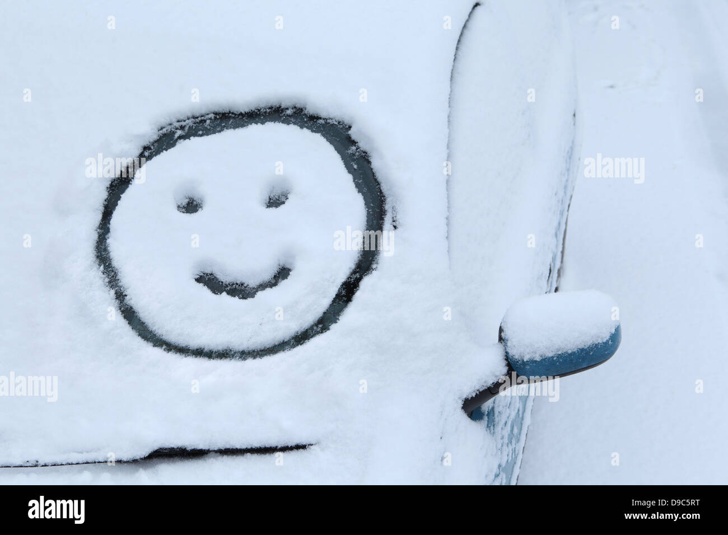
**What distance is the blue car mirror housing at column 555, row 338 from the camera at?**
118.1 cm

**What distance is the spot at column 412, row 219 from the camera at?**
130.5 cm

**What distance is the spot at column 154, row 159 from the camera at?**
137.7 cm

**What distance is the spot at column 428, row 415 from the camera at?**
120.2 cm

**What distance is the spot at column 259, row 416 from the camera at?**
118.6 cm

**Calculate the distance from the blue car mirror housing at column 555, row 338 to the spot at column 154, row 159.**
73.1 cm

